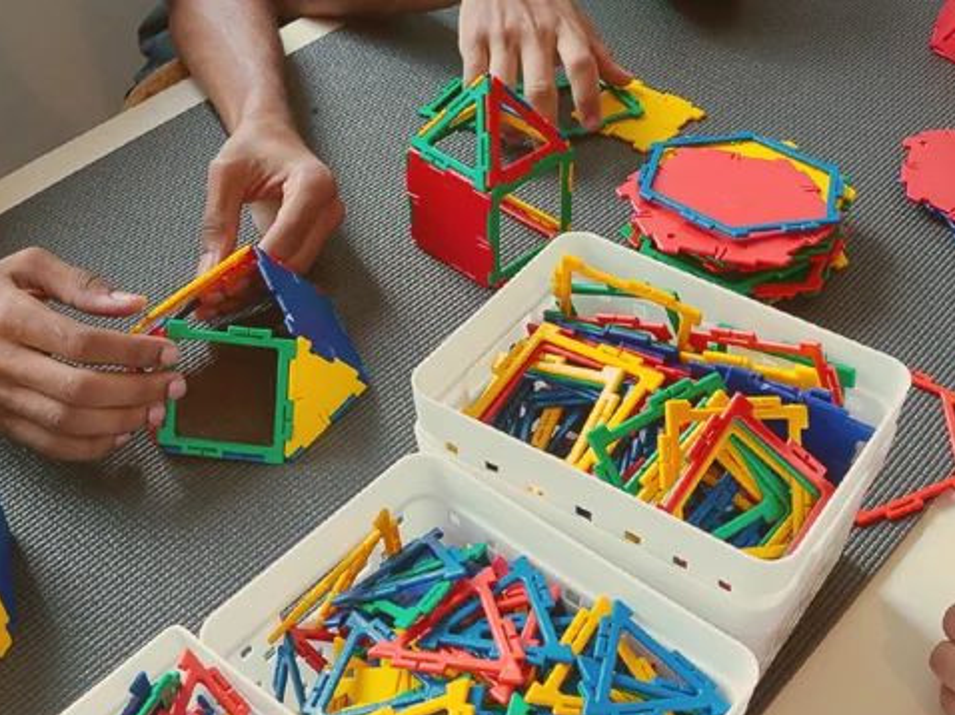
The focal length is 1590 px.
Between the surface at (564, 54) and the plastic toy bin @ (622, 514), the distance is 46.0 centimeters.
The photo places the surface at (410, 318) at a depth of 99.3 centimeters.
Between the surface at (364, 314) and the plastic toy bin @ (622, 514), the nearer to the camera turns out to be the plastic toy bin @ (622, 514).
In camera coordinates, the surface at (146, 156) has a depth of 111.3 centimeters.
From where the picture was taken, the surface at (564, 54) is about 110.2 centimeters away.
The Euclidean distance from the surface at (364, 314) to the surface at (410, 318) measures 2.9 centimeters.
